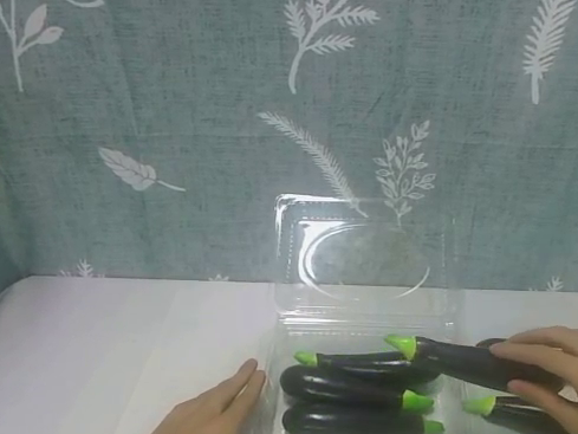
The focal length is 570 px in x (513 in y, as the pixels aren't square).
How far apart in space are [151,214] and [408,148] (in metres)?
0.329

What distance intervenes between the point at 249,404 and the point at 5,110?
44.3 cm

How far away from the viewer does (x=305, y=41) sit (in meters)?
0.610

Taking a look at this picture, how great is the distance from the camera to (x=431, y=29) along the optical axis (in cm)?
58.7

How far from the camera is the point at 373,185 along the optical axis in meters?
0.697

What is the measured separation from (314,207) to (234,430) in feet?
1.037

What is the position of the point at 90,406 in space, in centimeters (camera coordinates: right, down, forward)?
(-20.8, 22.1, 61.8)

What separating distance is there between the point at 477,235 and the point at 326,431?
320mm

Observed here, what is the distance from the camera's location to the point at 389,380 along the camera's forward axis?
59.3 cm

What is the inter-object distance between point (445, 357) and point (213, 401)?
0.710 ft

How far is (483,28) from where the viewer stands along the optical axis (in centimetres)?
57.5

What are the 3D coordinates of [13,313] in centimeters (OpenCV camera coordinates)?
(-33.6, 13.3, 73.9)

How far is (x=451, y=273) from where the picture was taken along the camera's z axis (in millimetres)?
719

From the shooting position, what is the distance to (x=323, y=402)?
1.941 ft

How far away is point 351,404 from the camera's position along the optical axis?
0.588 meters

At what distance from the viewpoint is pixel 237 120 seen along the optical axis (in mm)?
669

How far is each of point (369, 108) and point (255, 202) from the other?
190 mm

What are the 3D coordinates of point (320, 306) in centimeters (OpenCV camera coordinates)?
(4.0, 12.8, 72.9)
